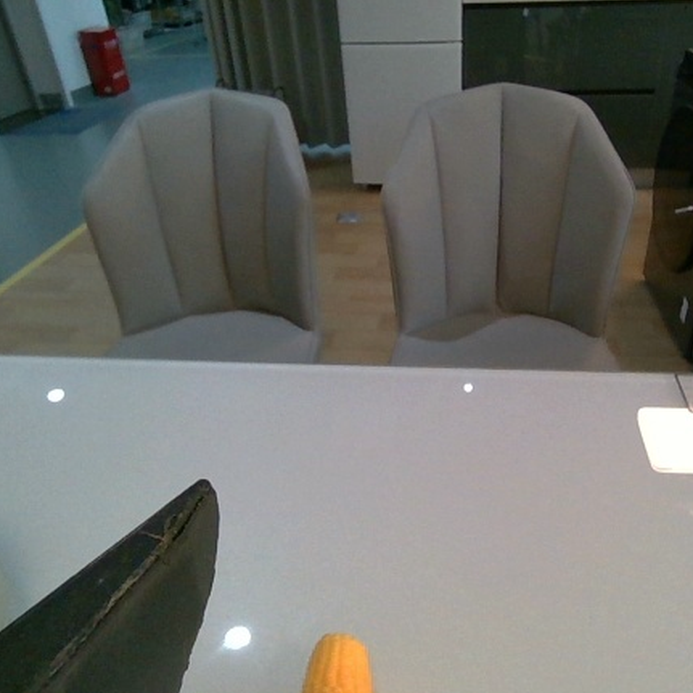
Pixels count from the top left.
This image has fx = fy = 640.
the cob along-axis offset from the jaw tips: 157 mm
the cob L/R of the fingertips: Left
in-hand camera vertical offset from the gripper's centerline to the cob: 287 mm down
